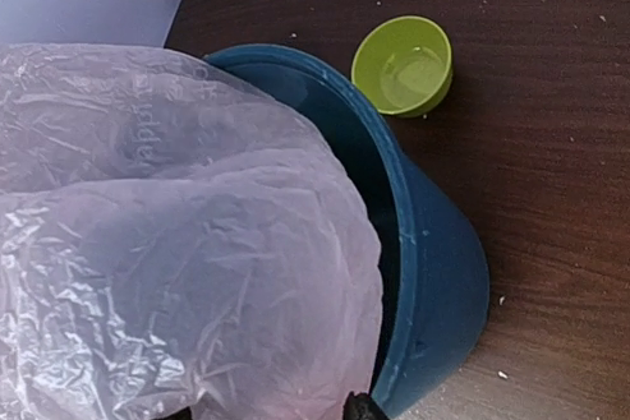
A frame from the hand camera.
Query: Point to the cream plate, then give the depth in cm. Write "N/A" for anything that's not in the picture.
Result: N/A
Query: Looking at the image, is the lime-green bowl located at (404, 67) situated on the gripper's left or right? Write "N/A" for anything that's not in the picture.
Result: Right.
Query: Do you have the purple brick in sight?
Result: No.
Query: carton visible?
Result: No.
